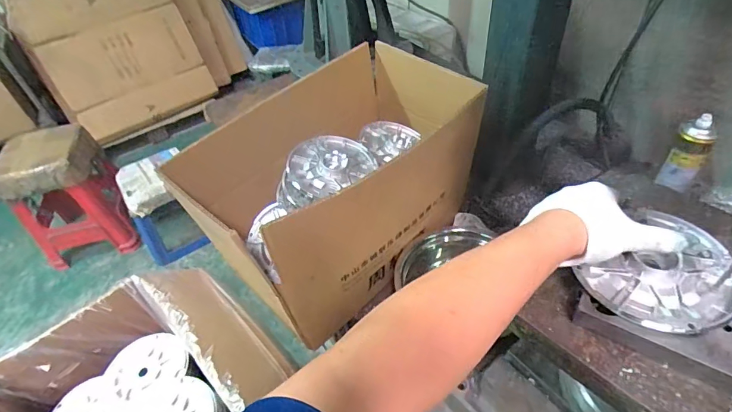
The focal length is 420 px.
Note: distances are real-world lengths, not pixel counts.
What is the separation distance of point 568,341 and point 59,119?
96.22 inches

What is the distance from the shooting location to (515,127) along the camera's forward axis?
827mm

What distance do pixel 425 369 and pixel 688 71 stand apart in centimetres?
110.5

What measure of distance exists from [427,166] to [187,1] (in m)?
1.963

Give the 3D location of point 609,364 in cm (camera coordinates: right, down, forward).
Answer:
(21.0, 13.7, 36.2)

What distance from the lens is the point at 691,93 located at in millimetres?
1013

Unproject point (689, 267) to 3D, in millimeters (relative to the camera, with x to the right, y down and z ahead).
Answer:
(297, 57, 385)

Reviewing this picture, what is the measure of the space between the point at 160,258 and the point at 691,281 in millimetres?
1778

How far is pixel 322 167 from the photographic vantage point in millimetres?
631

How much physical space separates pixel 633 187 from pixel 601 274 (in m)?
0.688

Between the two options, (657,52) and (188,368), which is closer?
(188,368)

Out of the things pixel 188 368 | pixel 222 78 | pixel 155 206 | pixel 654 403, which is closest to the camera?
pixel 654 403

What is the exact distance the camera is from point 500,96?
81.3cm

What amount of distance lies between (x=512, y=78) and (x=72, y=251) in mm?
1875

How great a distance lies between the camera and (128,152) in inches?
83.75

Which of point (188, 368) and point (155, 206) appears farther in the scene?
point (155, 206)

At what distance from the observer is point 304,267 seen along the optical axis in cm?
62.0

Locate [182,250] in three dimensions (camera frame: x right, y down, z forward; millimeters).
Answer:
(-782, 189, 1786)

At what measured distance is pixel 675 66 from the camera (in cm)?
102.1

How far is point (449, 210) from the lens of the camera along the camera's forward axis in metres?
0.860

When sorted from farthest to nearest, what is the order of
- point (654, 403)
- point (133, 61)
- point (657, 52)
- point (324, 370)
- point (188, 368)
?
point (133, 61), point (657, 52), point (188, 368), point (654, 403), point (324, 370)

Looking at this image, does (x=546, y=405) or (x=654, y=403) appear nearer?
(x=654, y=403)

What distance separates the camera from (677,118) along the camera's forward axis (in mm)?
1051
